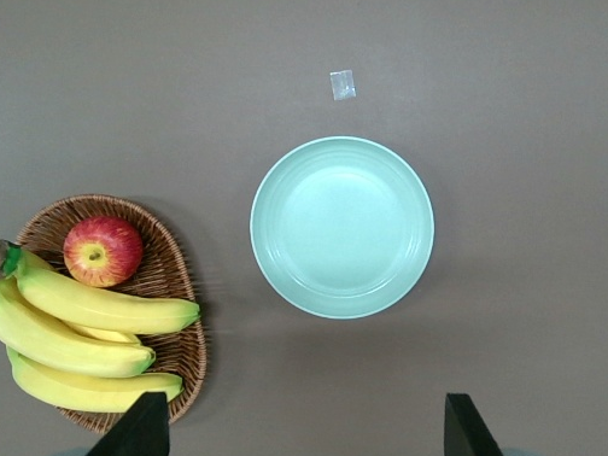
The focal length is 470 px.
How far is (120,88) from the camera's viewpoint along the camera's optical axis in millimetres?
532

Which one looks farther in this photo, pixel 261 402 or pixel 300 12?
pixel 261 402

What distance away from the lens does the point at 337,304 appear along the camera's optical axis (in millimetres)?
517

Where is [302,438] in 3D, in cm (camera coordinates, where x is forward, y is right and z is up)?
(56.4, -0.2, -25.4)

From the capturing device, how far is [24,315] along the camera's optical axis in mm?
477

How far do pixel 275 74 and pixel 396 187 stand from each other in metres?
0.180

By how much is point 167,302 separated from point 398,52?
0.363 metres

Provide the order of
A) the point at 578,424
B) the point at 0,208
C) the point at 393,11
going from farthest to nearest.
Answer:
1. the point at 0,208
2. the point at 578,424
3. the point at 393,11

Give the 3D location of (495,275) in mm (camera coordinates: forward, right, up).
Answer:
(509, 214, -53)

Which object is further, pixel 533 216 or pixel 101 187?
pixel 101 187

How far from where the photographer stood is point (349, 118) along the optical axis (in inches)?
19.94

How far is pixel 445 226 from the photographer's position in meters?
0.509

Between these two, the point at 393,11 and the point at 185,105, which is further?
the point at 185,105

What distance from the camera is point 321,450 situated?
0.563 m

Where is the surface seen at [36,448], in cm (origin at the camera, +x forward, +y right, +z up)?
(60.8, -33.4, -27.6)

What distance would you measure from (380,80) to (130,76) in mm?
275

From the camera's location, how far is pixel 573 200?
488 millimetres

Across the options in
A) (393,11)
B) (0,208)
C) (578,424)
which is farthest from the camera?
(0,208)

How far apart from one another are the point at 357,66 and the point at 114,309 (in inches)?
14.17

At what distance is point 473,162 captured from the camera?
1.627ft

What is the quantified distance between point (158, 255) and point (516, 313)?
0.409m

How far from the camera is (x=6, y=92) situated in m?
0.549

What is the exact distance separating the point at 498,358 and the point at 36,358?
19.43 inches
